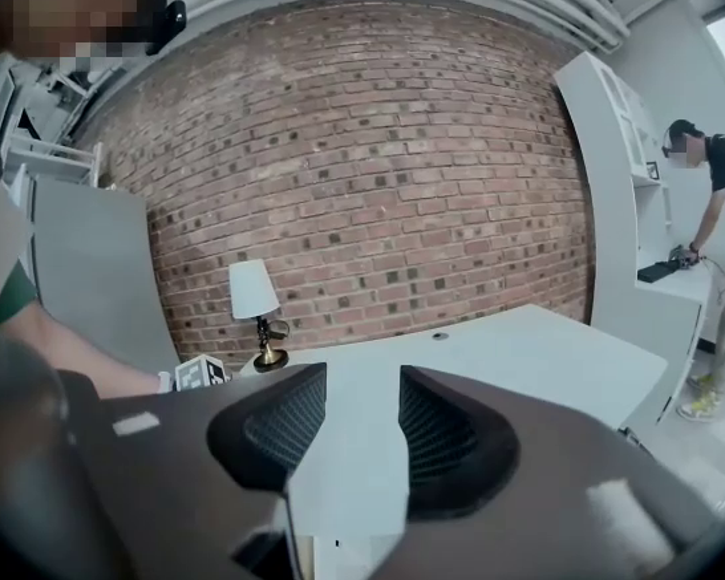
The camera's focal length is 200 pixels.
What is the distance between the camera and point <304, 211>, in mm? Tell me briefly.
656 millimetres from the camera.
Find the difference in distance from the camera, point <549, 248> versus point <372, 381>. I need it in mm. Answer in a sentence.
Point <549, 248> is 175 millimetres farther back.
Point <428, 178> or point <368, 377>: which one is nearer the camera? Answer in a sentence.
It looks like point <368, 377> is nearer.
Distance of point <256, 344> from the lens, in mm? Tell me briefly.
Close to 764 millimetres.
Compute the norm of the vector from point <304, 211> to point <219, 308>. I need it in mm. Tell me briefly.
Around 523 millimetres.
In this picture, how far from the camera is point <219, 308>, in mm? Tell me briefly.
Looks like 726 millimetres.
